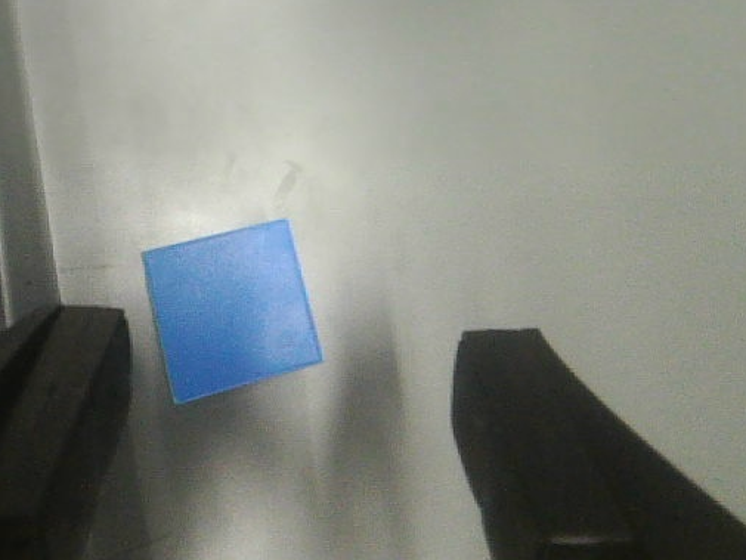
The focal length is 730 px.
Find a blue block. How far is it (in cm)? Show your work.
Pixel: (229, 308)
Endpoints: (157, 329), (306, 291)
Span in the image = √((306 − 157)² + (329 − 291)²) = 154 px
Actual span ≈ 3.5 cm
Depth = focal length × actual span ÷ span in the image = 730 × 3.5 ÷ 154 = 16.6 cm
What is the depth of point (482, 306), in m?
0.21
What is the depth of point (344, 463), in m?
0.20
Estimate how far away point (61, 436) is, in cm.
8.5
